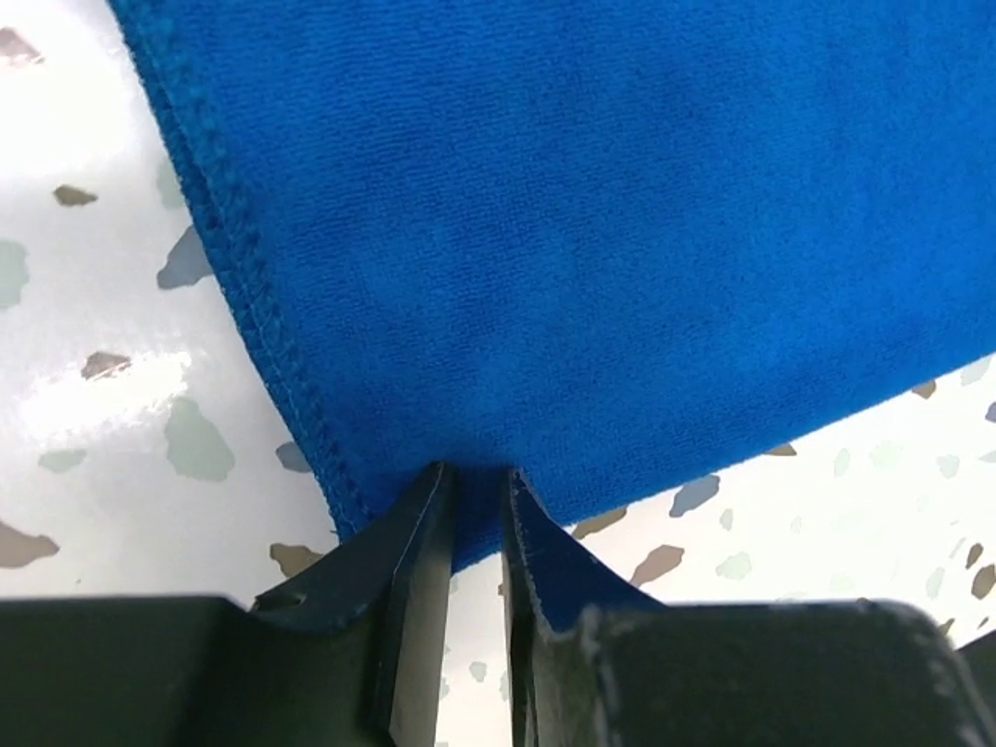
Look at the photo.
How far to the side of the end effector does the blue towel at pixel (607, 248) lie?
Options: left 3.2 centimeters | right 3.2 centimeters
Answer: right 3.2 centimeters
From the fingertips, how far forward (along the gripper axis) is the blue towel at pixel (607, 248)?
Options: 2.0 centimeters | 6.9 centimeters | 3.7 centimeters | 13.0 centimeters
Answer: 3.7 centimeters
